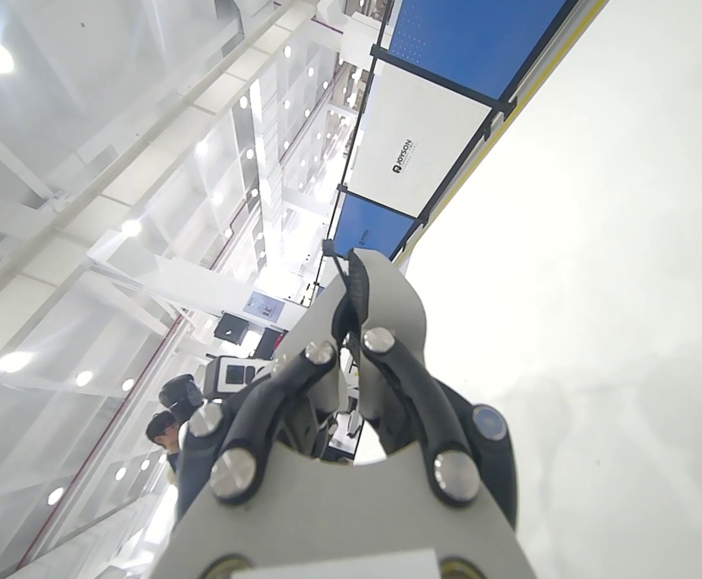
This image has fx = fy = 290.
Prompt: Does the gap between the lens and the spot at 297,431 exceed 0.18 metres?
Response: nope

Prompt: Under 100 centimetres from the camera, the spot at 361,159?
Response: nope

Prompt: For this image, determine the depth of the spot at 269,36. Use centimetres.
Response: roughly 438.6 centimetres

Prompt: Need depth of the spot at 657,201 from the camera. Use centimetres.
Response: roughly 16.1 centimetres

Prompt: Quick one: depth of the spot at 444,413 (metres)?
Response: roughly 0.070 metres

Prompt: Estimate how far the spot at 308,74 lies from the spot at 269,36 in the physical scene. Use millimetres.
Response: roughly 1364 millimetres

